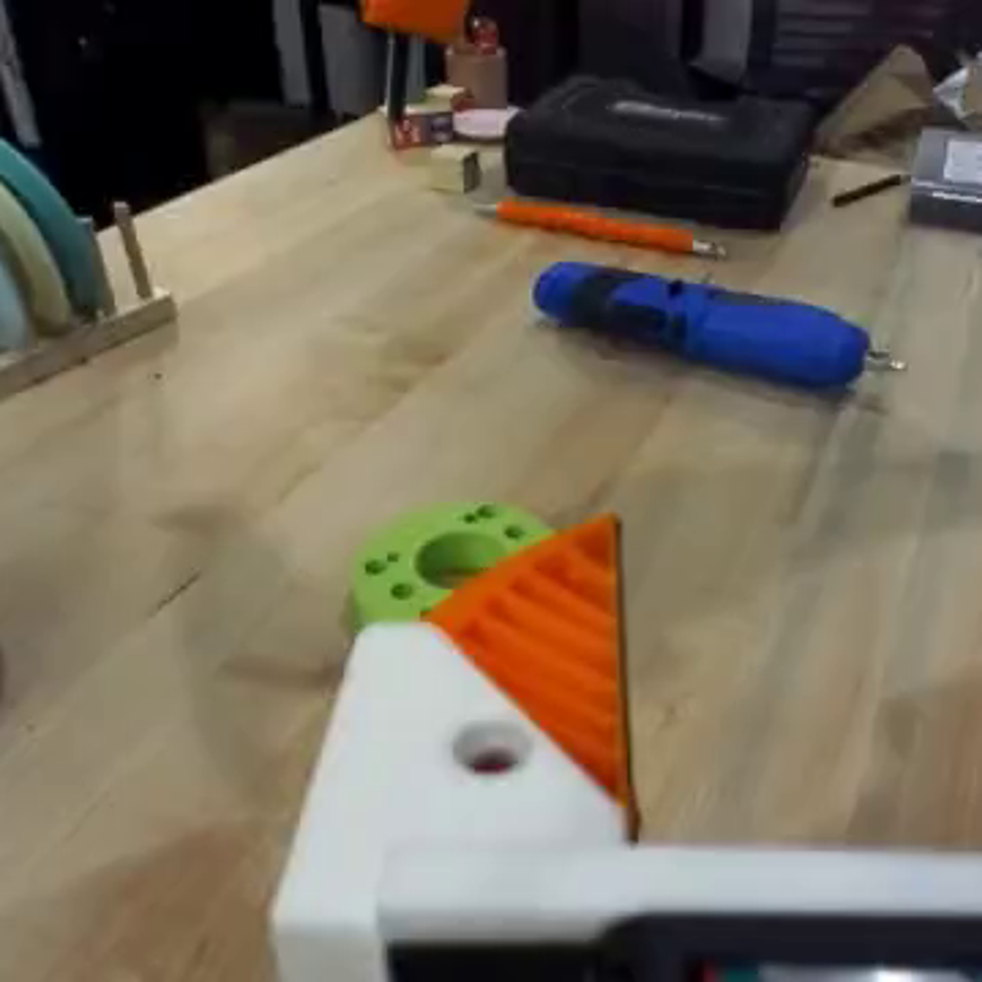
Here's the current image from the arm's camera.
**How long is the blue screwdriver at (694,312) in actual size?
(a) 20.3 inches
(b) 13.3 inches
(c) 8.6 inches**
c

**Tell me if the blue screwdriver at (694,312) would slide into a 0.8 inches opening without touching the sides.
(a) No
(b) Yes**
a

